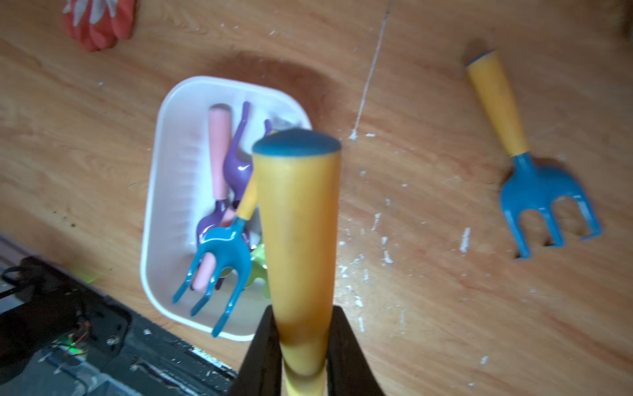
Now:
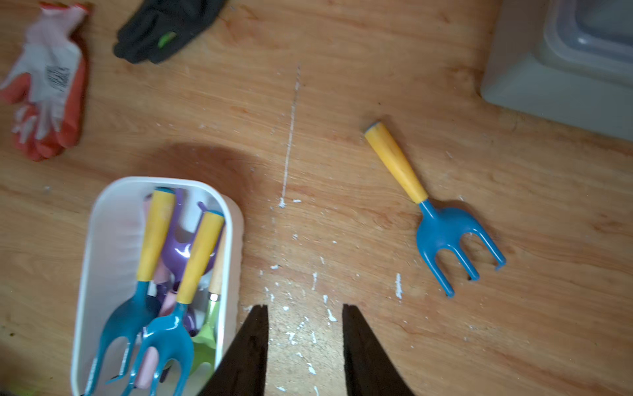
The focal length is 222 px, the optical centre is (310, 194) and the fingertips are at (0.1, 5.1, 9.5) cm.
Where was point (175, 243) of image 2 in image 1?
[235, 161]
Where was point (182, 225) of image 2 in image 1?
[241, 145]
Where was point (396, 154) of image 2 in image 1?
[503, 95]
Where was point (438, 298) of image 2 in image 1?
[505, 259]
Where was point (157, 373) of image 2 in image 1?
[214, 278]
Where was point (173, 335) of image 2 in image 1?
[230, 246]
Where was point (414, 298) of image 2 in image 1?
[478, 254]
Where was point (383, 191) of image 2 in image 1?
[470, 137]
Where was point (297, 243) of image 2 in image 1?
[363, 180]
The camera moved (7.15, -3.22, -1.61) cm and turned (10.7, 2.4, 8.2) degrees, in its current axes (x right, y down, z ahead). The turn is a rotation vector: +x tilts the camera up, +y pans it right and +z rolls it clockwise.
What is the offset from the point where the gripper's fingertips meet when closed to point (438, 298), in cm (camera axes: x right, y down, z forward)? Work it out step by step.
Same point in image 1: (505, 259)
Lens distortion: small
Corrected for the turn = (505, 259) rotated by (-10.7, -2.4, -8.2) degrees = (511, 274)
Disparity in x = 511 − 438 = 73 px
Pixels from centre = 511 − 310 = 201 px
Depth = (focal length × move right − pixels from centre × move ahead) ÷ disparity = (222 × 7.15 − 201 × (-1.61)) ÷ 73 = (1587.3 − (-323.61)) ÷ 73 = 1910.91 ÷ 73 = 26.2 cm
Right of the camera ≈ 15.2 cm
Down from the camera ≈ 11.5 cm
From the fingertips = (right, down, depth) − fingertips = (15.2, 11.5, 26.2) − (0.1, 5.1, 9.5) = (15.1, 6.4, 16.7) cm
Between the fingers? no
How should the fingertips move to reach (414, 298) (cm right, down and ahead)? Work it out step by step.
Same point in image 1: (478, 254)
Lens distortion: small
Corrected for the turn = (478, 254) rotated by (-10.7, -2.4, -8.2) degrees = (483, 273)
Disparity in x = 483 − 414 = 69 px
Pixels from centre = 483 − 310 = 173 px
Depth = (focal length × move right − pixels from centre × move ahead) ÷ disparity = (222 × 7.15 − 173 × (-1.61)) ÷ 69 = (1587.3 − (-278.53)) ÷ 69 = 1865.83 ÷ 69 = 27.0 cm
Right of the camera ≈ 12.7 cm
Down from the camera ≈ 11.9 cm
From the fingertips = (right, down, depth) − fingertips = (12.7, 11.9, 27.0) − (0.1, 5.1, 9.5) = (12.6, 6.8, 17.5) cm
Between the fingers? no
